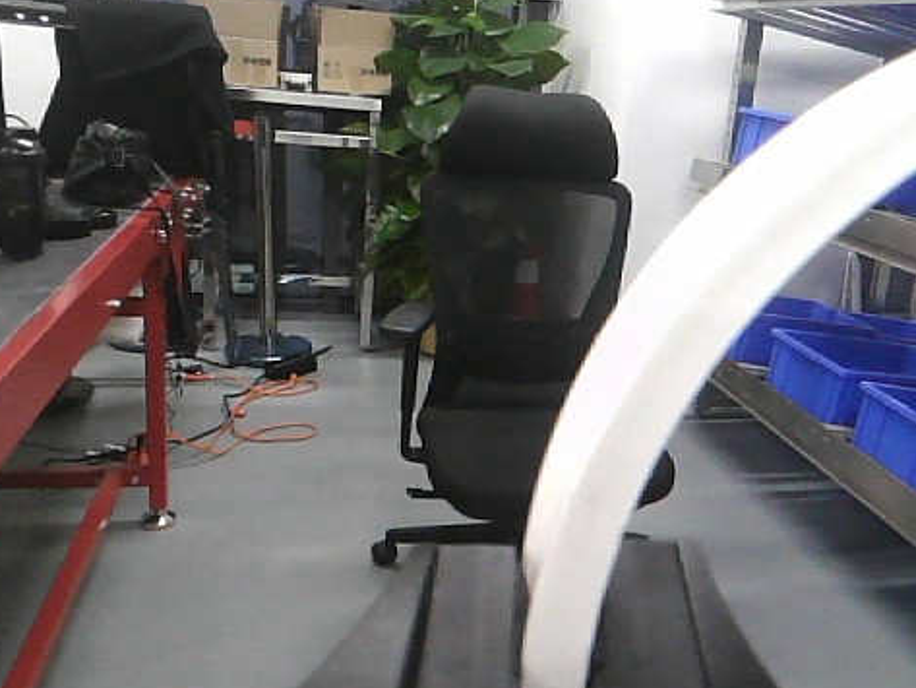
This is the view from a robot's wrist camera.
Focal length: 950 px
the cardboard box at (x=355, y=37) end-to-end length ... 0.3 metres.
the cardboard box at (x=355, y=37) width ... 0.2 metres.
